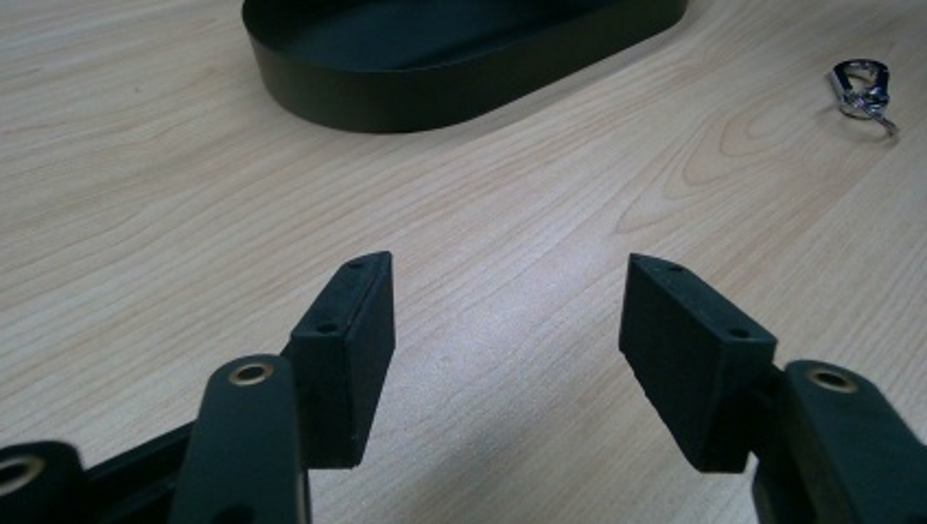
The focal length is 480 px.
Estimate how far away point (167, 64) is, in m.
0.266
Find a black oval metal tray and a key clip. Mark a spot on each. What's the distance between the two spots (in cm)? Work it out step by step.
Black oval metal tray: pixel (377, 88), depth ≈ 20.5 cm
Key clip: pixel (864, 103), depth ≈ 22.8 cm
Offset across the image ≈ 23.1 cm
Depth offset = 22.8 - 20.5 = 2.3 cm
Straight-line distance = √(offset across the image² + depth offset²) = √(23.1² + 2.3²) = 23.2 cm
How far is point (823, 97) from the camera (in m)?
0.244
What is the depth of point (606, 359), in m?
0.149
